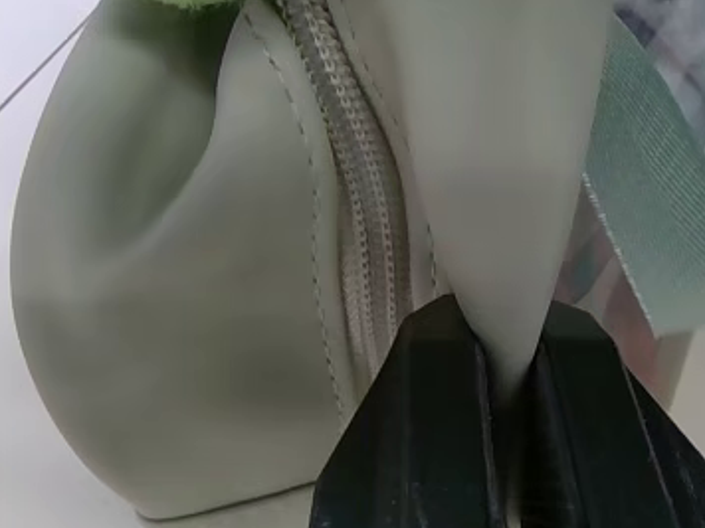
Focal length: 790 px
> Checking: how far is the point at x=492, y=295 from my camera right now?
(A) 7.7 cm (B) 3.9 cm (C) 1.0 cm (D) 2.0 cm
A
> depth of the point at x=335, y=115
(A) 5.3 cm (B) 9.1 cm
B
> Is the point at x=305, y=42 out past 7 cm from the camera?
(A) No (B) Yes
B
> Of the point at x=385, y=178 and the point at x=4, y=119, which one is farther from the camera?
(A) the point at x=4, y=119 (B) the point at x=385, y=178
A
